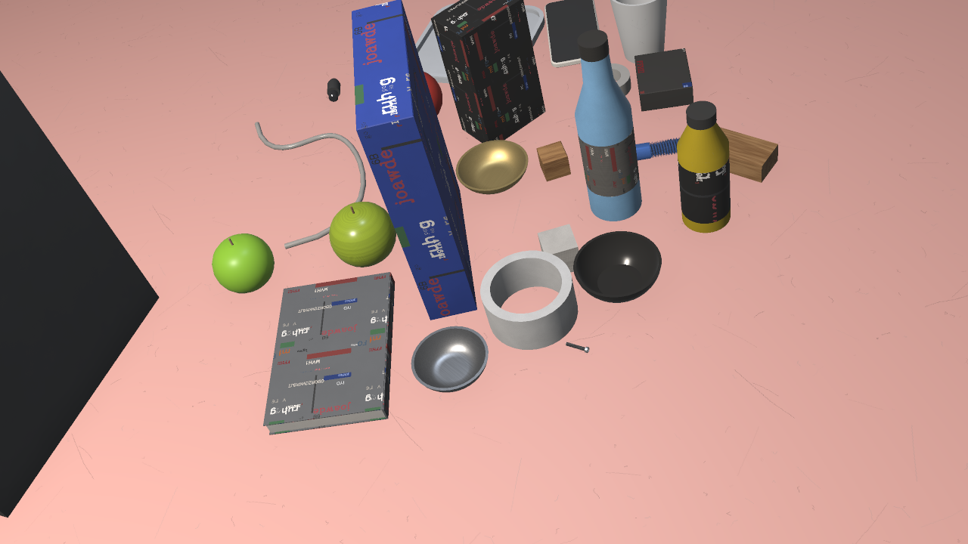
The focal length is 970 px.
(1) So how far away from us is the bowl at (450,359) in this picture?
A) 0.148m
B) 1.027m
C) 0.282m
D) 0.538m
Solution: B) 1.027m
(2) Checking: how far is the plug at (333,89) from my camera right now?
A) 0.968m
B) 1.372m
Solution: B) 1.372m
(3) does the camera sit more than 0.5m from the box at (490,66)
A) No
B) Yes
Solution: B) Yes
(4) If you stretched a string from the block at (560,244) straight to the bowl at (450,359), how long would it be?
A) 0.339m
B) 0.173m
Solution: B) 0.173m
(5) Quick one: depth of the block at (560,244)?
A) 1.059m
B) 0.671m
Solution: A) 1.059m
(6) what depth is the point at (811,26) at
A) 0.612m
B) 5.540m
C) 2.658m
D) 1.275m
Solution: D) 1.275m
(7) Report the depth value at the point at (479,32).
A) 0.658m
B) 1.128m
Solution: B) 1.128m
